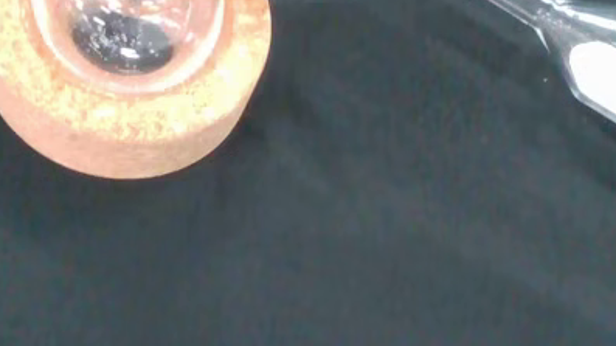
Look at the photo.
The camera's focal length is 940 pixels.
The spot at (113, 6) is 0.04 m above the tabletop.
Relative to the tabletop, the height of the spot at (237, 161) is 0.00 m.
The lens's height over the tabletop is 0.26 m.
